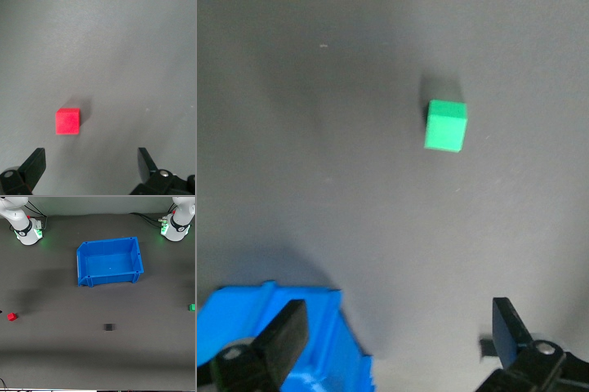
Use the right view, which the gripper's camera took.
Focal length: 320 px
gripper tip distance to the blue bin at <320, 352> (centimetres): 37.3
the green cube at <446, 125> forward offset from the fingertips along the gripper's axis (centimetres): 14.8
lateral and vertical gripper move to the green cube at <446, 125> (centimetres; positive means right and up): (3.4, 12.0)
